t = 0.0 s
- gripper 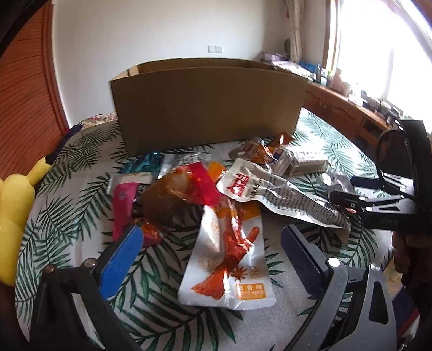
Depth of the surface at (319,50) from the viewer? 123.0 cm.
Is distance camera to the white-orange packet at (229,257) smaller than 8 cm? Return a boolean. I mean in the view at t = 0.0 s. False
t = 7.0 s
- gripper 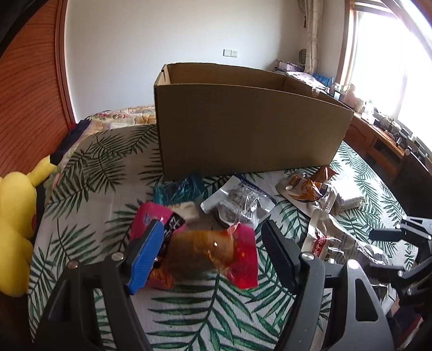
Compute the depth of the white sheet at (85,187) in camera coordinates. 18.6 cm.
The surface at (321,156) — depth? 25.5 cm.
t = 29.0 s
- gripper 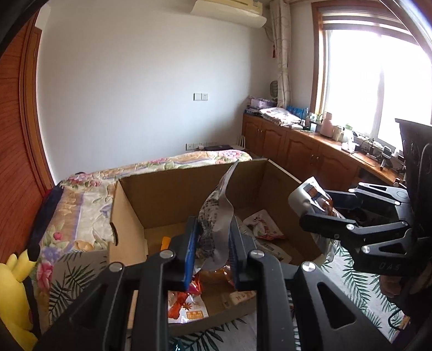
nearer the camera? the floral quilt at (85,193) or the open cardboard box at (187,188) The open cardboard box.
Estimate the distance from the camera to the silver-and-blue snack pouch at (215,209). 10.7 cm.
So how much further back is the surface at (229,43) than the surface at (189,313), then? 137.9 cm.
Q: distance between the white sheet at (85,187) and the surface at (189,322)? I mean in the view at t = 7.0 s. 21.2 cm.
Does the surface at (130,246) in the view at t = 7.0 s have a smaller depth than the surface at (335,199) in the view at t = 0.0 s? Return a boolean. True
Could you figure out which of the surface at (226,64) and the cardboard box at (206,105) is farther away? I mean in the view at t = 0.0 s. The surface at (226,64).
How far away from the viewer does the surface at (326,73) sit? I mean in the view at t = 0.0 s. 125.1 cm.
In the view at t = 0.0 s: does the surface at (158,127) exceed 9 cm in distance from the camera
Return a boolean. True
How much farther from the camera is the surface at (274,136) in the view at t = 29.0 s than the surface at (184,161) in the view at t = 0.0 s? 146.8 cm.
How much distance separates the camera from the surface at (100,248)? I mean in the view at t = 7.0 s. 13.2 cm.
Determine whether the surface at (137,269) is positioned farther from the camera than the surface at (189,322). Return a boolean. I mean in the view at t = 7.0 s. False
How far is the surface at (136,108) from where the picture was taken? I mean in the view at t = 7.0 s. 108.0 cm.
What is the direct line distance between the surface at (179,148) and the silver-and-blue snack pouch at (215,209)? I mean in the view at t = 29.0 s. 194.2 cm.
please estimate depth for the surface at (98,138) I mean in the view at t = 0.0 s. 28.3 cm.
